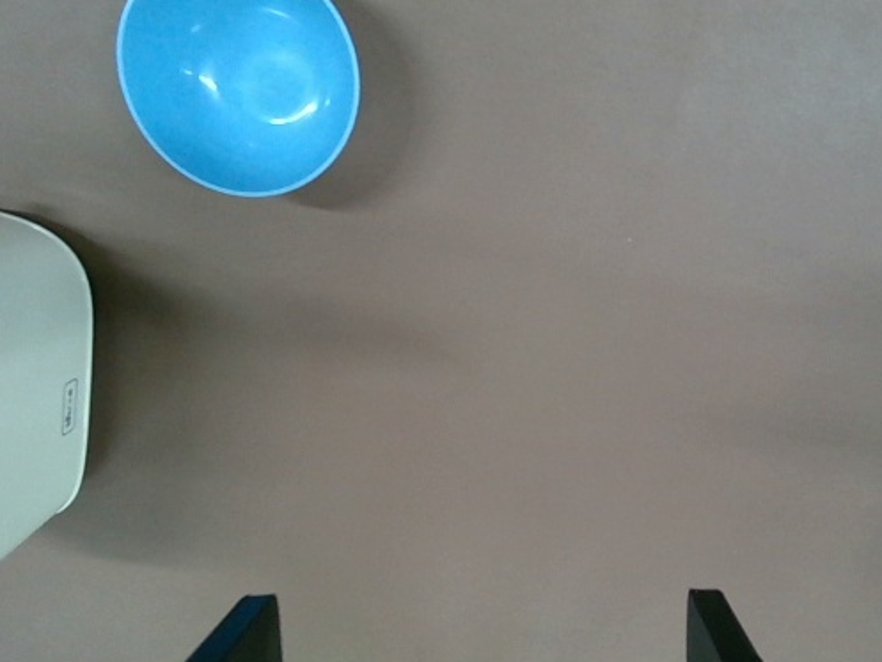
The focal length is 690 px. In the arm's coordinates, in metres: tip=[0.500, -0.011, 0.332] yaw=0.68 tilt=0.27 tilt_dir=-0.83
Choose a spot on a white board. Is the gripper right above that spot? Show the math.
White board: at (13, 393)
Going straight down, the gripper lands at: (506, 264)
Gap right in the image ≈ -0.291 m
Gap up in the image ≈ -0.045 m
Image right, in the arm's axes = (cos(yaw), sin(yaw)) = (cos(0.68), sin(0.68)) = (0.778, 0.629)
Image up, in the arm's axes = (-sin(yaw), cos(yaw)) = (-0.629, 0.778)
Move = gap right × image right + gap up × image up = -0.291 × (0.778, 0.629) + (-0.045) × (-0.629, 0.778) = (-0.198, -0.218) m
Goal = tip + move = (0.500, -0.011) + (-0.198, -0.218) = (0.302, -0.229) m
Length of the move = √((-0.198)² + (-0.218)²) = 0.294 m
Lined up (within 0.02 m)? 0.294 ≥ 0.02, so no
